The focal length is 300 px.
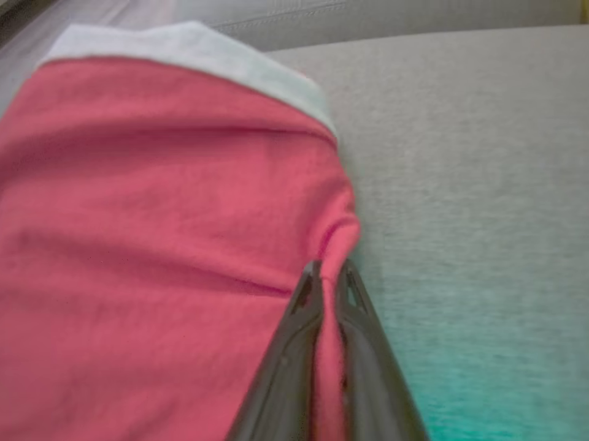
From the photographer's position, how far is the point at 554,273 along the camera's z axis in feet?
0.340

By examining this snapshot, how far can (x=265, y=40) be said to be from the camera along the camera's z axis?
16.17 inches

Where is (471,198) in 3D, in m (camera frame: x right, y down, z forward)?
(0.080, -0.010, 0.131)

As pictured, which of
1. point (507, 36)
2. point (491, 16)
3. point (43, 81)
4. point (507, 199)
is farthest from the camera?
point (491, 16)

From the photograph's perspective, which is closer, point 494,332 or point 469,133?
point 494,332

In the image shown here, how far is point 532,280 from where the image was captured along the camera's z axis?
104 mm

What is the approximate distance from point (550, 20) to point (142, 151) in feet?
1.569

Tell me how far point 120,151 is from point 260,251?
0.082 metres

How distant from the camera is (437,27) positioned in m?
0.366

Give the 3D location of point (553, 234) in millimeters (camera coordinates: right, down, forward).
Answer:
(106, 5, 113)

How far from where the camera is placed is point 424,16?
364 mm

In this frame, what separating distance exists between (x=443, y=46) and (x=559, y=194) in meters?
0.143

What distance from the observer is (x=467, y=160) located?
14.5 centimetres

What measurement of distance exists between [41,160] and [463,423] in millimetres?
193

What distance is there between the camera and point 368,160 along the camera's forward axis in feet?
0.521

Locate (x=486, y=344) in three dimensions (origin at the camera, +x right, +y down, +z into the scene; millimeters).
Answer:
(67, 43, 96)

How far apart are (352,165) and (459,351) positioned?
100 millimetres

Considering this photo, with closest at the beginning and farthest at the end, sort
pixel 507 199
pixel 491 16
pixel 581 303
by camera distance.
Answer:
pixel 581 303 < pixel 507 199 < pixel 491 16

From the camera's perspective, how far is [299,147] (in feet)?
0.433

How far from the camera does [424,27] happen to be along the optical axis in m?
0.369

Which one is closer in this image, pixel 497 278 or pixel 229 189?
pixel 497 278

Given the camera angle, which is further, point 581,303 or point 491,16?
point 491,16

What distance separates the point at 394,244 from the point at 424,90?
117mm
